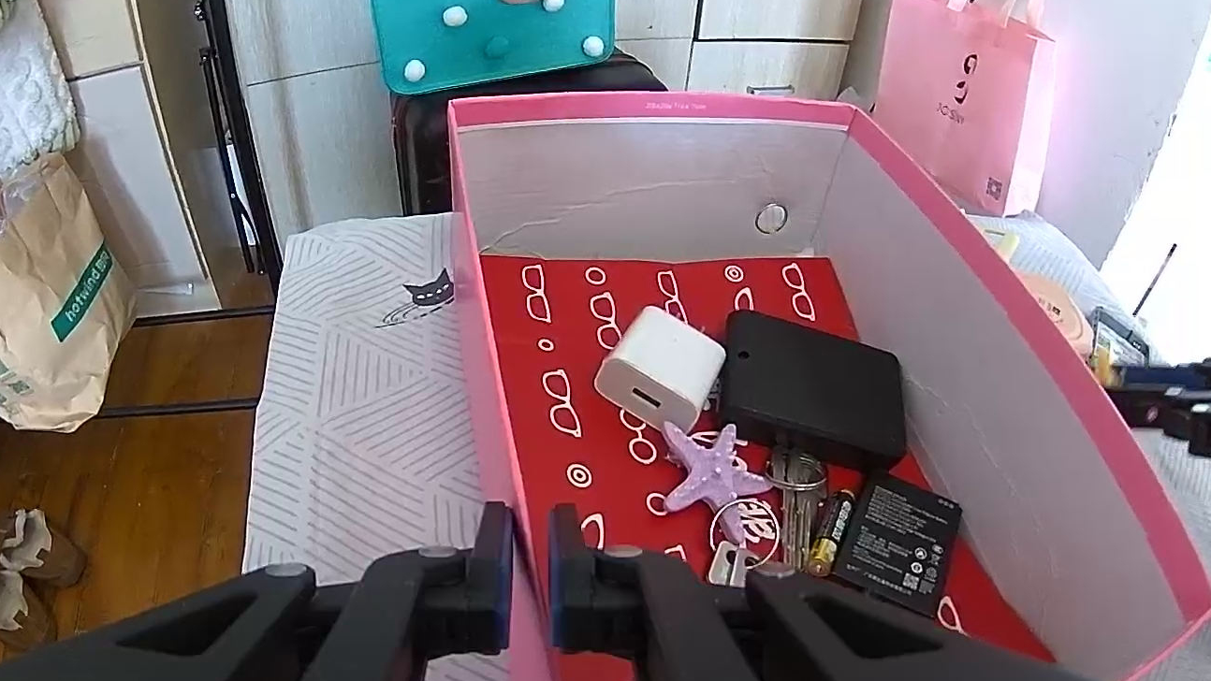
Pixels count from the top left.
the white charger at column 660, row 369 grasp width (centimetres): 4
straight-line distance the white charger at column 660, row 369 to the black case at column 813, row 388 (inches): 3
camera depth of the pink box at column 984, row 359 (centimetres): 24
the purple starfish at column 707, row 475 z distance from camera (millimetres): 257
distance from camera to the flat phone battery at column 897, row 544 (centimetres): 24
